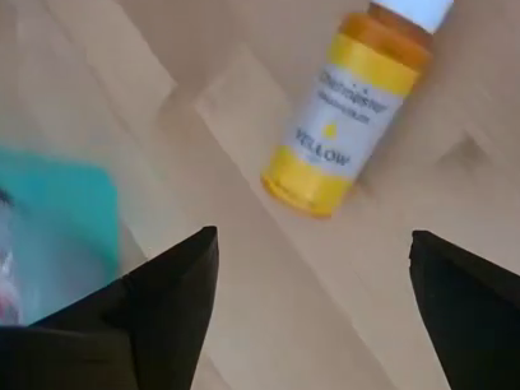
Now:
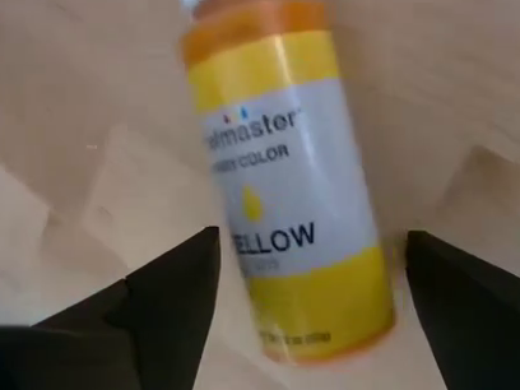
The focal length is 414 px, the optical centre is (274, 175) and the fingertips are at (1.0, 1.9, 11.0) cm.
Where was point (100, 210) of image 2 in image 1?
[210, 101]
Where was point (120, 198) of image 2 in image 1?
[229, 96]
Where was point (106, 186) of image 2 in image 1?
[222, 85]
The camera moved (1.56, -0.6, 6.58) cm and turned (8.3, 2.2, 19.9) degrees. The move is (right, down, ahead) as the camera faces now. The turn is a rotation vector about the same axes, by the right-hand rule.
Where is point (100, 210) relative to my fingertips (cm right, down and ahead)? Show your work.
Match in image 1: (210, 101)
Lens distortion: small
Corrected for the turn = (210, 101) rotated by (-8.3, -2.2, -19.9) degrees = (184, 189)
Disparity in x = 184 − 100 = 84 px
Pixels from centre = 184 − 274 = -90 px
Depth = (focal length × move right − pixels from centre × move ahead) ÷ disparity = (414 × 1.56 − (-90) × 6.58) ÷ 84 = (645.84 − (-592.2)) ÷ 84 = 1238.04 ÷ 84 = 14.7 cm
Right of the camera = (x − centre x) × depth ÷ focal length = (100 − 274) × 14.7 ÷ 414 = -6.2 cm
Down from the camera = (y − centre y) × depth ÷ focal length = (210 − 175) × 14.7 ÷ 414 = 1.2 cm
From the fingertips = (right, down, depth) − fingertips = (-6.2, 1.2, 14.7) − (1.0, 1.9, 11.0) = (-7.2, -0.7, 3.7) cm
Between the fingers? no
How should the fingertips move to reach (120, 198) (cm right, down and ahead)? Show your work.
Match in image 1: (229, 96)
Lens distortion: small
Corrected for the turn = (229, 96) rotated by (-8.3, -2.2, -19.9) degrees = (200, 178)
Disparity in x = 200 − 120 = 80 px
Pixels from centre = 200 − 274 = -74 px
Depth = (focal length × move right − pixels from centre × move ahead) ÷ disparity = (414 × 1.56 − (-74) × 6.58) ÷ 80 = (645.84 − (-486.92)) ÷ 80 = 1132.76 ÷ 80 = 14.2 cm
Right of the camera = (x − centre x) × depth ÷ focal length = (120 − 274) × 14.2 ÷ 414 = -5.3 cm
Down from the camera = (y − centre y) × depth ÷ focal length = (198 − 175) × 14.2 ÷ 414 = 0.8 cm
From the fingertips = (right, down, depth) − fingertips = (-5.3, 0.8, 14.2) − (1.0, 1.9, 11.0) = (-6.3, -1.1, 3.2) cm
Between the fingers? no
